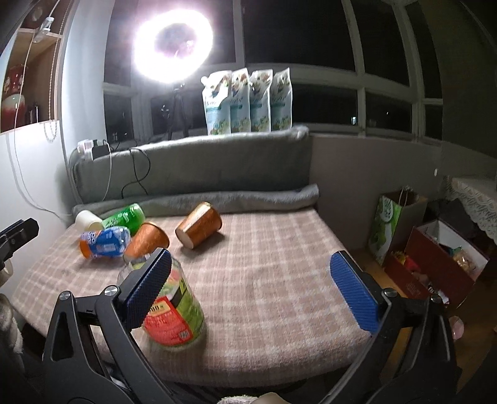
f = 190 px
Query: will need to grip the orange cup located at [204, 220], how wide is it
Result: Roughly 2.3 inches.
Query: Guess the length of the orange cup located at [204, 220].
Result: Roughly 3.9 inches.
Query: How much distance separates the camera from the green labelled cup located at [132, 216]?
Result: Roughly 16.2 inches.
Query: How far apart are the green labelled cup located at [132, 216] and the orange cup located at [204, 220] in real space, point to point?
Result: Roughly 8.1 inches.
